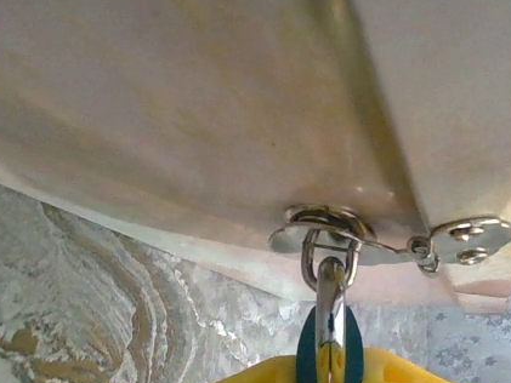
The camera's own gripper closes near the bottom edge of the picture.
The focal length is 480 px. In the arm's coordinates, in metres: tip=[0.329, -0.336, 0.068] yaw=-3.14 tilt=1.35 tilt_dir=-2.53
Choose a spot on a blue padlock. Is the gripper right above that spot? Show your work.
Blue padlock: pixel (317, 353)
Where the gripper would land: (111, 365)
Error right in the image ~ -0.016 m (as if seen from straight overhead; perspective puts the point's pixel right of the landing spot)
Error up in the image ~ 0.008 m
Image right, in the arm's axes = (cos(yaw), sin(yaw)) = (cos(-3.14), sin(-3.14)) = (-1.000, -0.002)
Image up, in the arm's axes = (-sin(yaw), cos(yaw)) = (0.002, -1.000)
Move = error right * image right + error up * image up = -0.016 * (-1.000, -0.002) + 0.008 * (0.002, -1.000) = (0.016, -0.008) m
Target = tip + move = (0.329, -0.336) + (0.016, -0.008) = (0.345, -0.344) m
Distance to move = sqrt(0.016**2 + (-0.008)**2) = 0.018 m
Lined up (within 0.02 m)? 0.018 < 0.02, so yes
